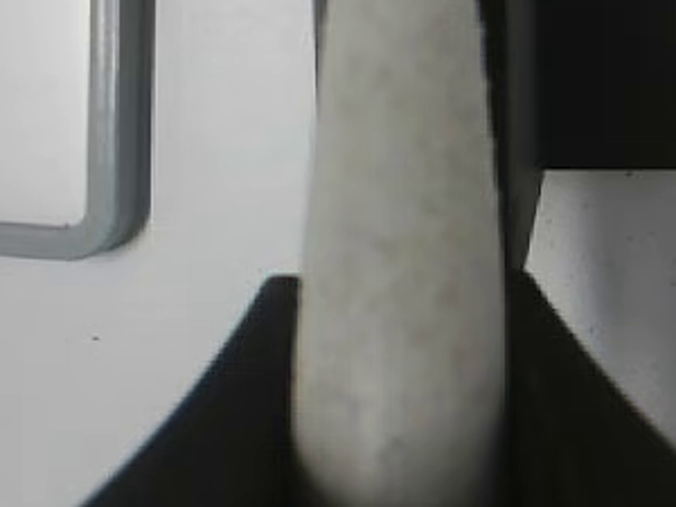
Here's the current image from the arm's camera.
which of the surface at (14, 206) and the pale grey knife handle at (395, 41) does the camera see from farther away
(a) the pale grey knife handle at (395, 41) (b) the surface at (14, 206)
(b) the surface at (14, 206)
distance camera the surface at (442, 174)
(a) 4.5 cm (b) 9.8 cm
(b) 9.8 cm
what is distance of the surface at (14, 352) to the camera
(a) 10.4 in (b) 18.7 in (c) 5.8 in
(a) 10.4 in
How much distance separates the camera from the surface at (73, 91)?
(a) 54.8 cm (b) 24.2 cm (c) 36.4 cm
(b) 24.2 cm
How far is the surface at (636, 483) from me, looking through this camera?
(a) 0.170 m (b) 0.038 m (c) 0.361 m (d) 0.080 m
(d) 0.080 m
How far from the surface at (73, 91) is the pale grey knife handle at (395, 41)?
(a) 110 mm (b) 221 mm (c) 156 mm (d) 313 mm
(c) 156 mm
